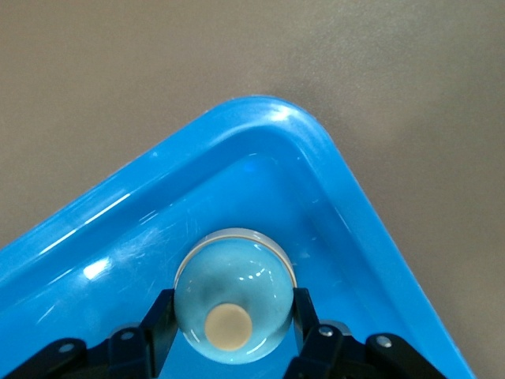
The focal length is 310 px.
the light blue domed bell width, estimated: 2.1 inches.
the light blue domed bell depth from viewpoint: 5.1 inches.
